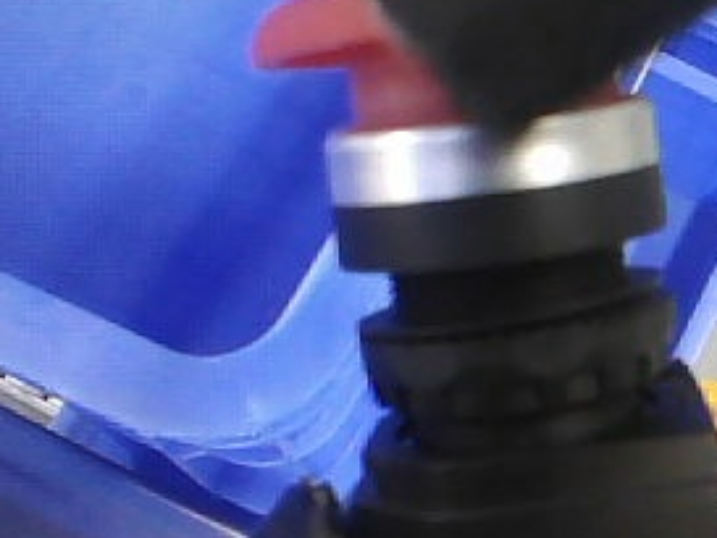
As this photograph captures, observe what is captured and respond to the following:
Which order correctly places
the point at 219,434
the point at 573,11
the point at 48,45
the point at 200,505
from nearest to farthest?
1. the point at 573,11
2. the point at 219,434
3. the point at 200,505
4. the point at 48,45

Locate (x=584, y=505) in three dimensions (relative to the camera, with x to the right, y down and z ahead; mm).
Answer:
(19, 20, 108)

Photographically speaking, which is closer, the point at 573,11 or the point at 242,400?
the point at 573,11

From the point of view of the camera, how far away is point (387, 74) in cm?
11.1

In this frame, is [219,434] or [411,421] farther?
[219,434]

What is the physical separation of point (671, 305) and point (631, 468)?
1.7 centimetres

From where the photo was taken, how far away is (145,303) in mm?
416

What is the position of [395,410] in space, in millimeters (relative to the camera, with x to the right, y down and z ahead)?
(3, 13, 118)

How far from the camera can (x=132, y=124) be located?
0.436 metres

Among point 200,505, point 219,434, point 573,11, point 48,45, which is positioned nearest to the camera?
point 573,11

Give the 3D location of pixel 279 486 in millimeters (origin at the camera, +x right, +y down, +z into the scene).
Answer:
(-20, 55, 335)

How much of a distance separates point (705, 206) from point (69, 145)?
0.568 m

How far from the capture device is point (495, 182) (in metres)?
0.107

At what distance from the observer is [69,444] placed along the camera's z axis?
0.381 metres

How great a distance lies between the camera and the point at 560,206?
108 mm

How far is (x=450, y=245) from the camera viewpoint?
109 mm

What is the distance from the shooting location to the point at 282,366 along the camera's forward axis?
0.249 m

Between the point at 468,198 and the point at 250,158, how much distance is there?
0.327 metres

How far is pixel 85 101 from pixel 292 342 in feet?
0.701

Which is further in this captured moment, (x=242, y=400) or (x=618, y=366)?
(x=242, y=400)

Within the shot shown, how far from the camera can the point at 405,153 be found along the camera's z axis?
4.31 inches

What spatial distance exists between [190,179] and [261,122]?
30mm
